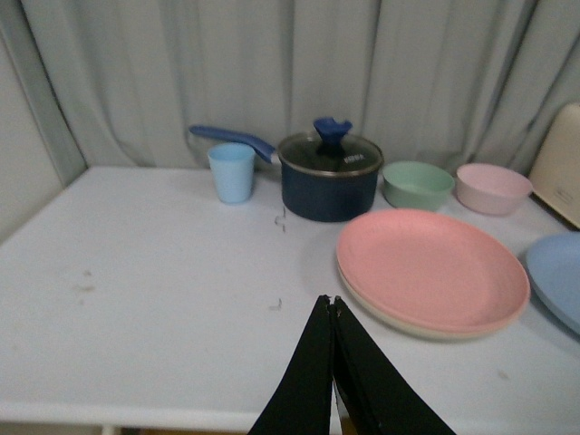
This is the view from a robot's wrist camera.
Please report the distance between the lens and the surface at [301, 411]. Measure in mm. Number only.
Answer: 62
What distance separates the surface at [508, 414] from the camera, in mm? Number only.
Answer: 322
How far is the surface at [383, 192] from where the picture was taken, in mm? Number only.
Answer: 633
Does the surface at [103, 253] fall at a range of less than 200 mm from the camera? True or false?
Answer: False.
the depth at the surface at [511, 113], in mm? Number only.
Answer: 615
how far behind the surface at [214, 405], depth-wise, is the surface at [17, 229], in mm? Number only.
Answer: 237
